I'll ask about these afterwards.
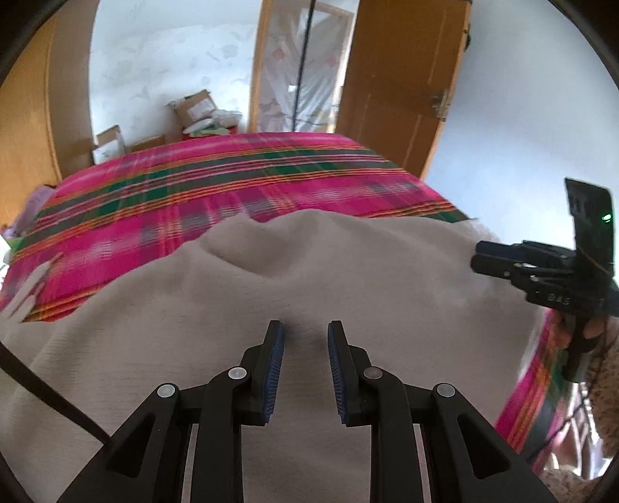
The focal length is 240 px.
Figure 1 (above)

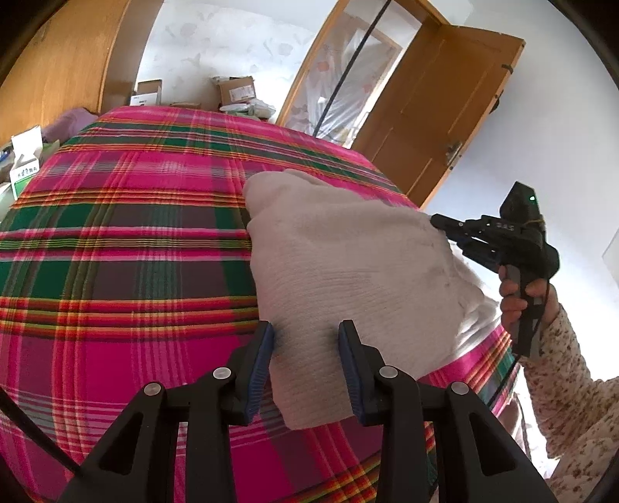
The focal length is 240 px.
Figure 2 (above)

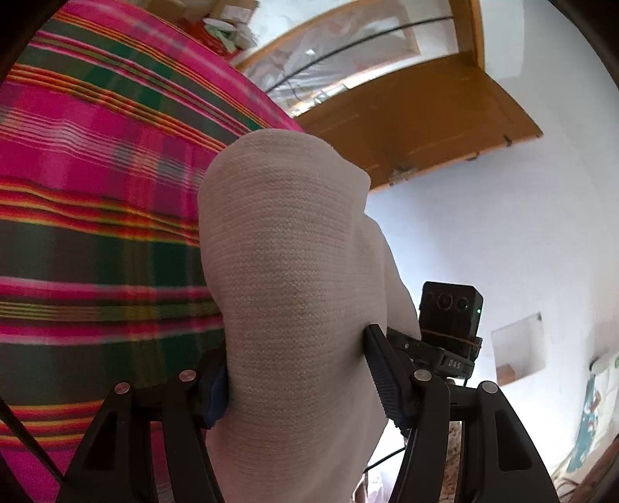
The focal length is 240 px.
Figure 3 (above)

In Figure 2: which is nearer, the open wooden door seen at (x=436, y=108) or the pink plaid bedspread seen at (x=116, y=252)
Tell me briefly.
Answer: The closer one is the pink plaid bedspread.
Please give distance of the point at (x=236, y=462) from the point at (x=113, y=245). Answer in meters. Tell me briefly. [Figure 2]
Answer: Approximately 0.182 m.
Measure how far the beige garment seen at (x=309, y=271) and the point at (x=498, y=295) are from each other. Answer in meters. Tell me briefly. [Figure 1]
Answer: I get 0.211 m.
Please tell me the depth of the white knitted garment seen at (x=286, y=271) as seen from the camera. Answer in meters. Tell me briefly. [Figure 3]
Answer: That's 0.085 m.
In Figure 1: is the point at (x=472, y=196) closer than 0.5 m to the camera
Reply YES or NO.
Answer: NO
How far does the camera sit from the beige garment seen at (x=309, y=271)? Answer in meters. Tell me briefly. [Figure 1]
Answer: Around 0.157 m.
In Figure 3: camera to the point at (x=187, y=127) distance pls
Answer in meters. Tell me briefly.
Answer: Roughly 0.195 m from the viewpoint.
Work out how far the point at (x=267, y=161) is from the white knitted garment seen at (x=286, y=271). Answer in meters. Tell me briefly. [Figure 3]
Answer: About 0.047 m apart.
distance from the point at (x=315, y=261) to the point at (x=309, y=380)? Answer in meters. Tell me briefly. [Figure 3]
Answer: Somewhere around 0.046 m.
